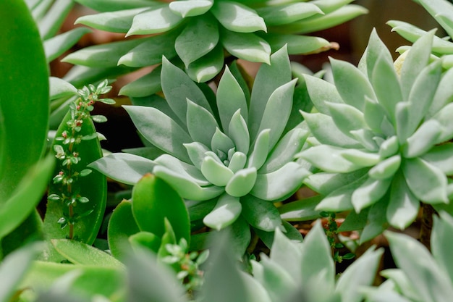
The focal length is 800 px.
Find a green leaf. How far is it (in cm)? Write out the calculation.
Pixel: (85, 253)
Opposite edges: (51, 242), (123, 266)
Apparent span = sqrt((123 - 51)^2 + (266 - 242)^2) = 76 px
Actual span: about 3.2 cm
Distance from the camera = focal length * actual span / apparent span = 800 * 3.2 / 76 = 33.7 cm
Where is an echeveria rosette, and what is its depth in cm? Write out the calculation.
Pixel: (222, 145)
Opposite edges: (94, 163), (300, 148)
Apparent span = sqrt((300 - 94)^2 + (163 - 148)^2) = 207 px
Actual span: about 9.3 cm
Distance from the camera = focal length * actual span / apparent span = 800 * 9.3 / 207 = 35.9 cm
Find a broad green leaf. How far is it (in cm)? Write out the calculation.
Pixel: (102, 53)
Opposite edges: (61, 61), (145, 40)
Apparent span = sqrt((145 - 61)^2 + (61 - 40)^2) = 87 px
Actual span: about 4.5 cm
Distance from the camera = focal length * actual span / apparent span = 800 * 4.5 / 87 = 41.4 cm
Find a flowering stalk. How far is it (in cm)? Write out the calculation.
Pixel: (74, 155)
Opposite edges: (68, 236), (88, 85)
Apparent span = sqrt((88 - 68)^2 + (236 - 85)^2) = 152 px
Actual span: about 6.8 cm
Distance from the camera = focal length * actual span / apparent span = 800 * 6.8 / 152 = 35.8 cm
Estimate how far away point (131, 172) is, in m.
0.355
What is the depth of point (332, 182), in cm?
34.0
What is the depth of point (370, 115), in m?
0.329
